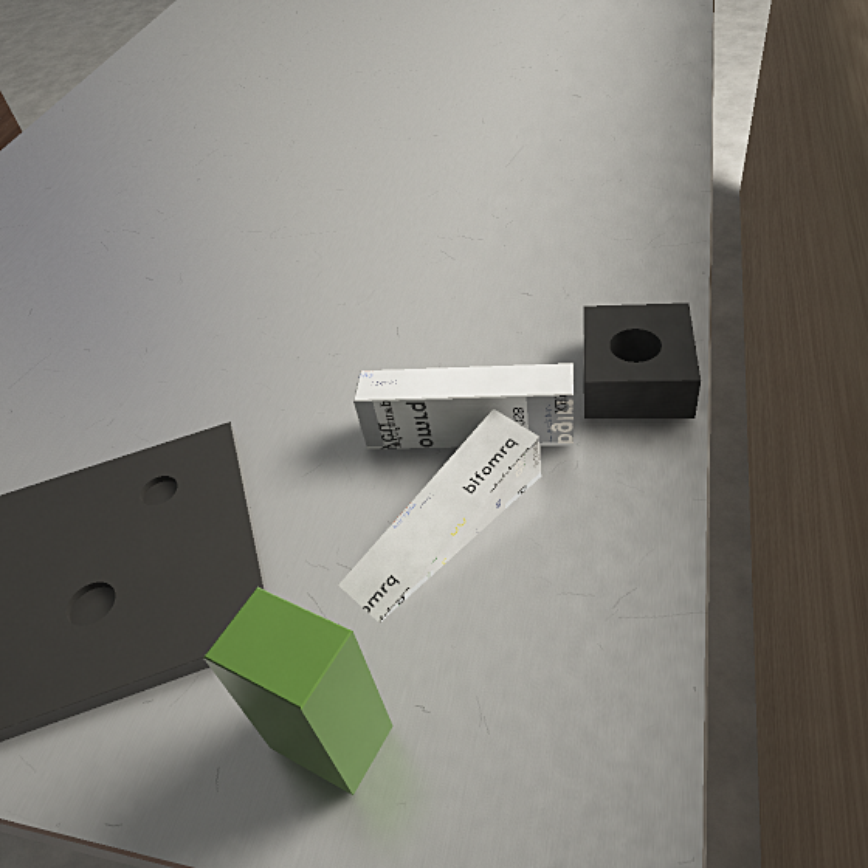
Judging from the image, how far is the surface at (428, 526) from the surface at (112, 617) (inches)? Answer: Around 8.1 in.
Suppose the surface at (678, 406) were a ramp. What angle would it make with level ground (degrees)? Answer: Around 90 degrees.
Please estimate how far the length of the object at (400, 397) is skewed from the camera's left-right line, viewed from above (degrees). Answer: Around 5 degrees.
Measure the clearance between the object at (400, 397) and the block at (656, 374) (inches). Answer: Around 0.3 in.
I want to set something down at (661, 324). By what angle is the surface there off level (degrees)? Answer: Around 0 degrees.
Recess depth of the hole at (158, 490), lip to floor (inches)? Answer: Around 0.2 in.
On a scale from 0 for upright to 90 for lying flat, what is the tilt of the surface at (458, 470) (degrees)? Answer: Around 75 degrees.
